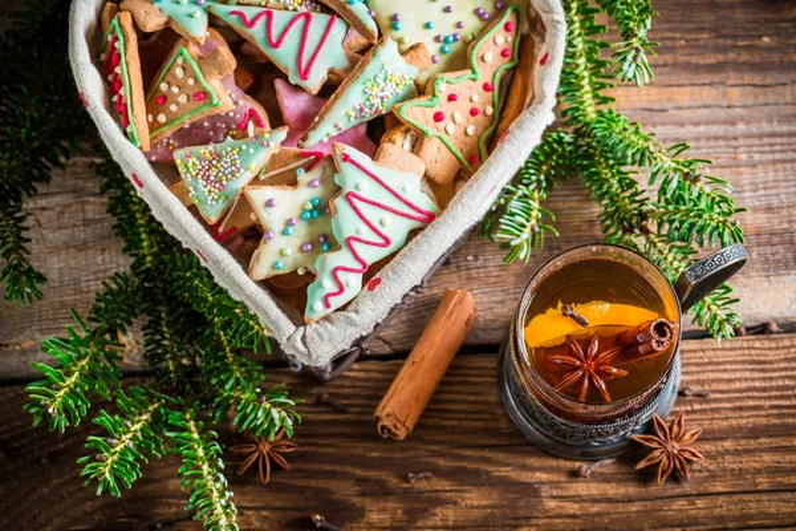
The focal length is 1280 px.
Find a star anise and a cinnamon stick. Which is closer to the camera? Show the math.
Star anise: pixel (587, 368), depth ≈ 54.6 cm
Cinnamon stick: pixel (426, 365), depth ≈ 62.9 cm
Compare the depths: 54.6 < 62.9
Answer: star anise
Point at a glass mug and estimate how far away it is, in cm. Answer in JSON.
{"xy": [636, 392], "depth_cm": 55.2}
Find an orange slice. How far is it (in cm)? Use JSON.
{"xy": [593, 313], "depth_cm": 55.6}
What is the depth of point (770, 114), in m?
0.659
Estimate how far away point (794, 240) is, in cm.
65.2
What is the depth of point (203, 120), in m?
0.580
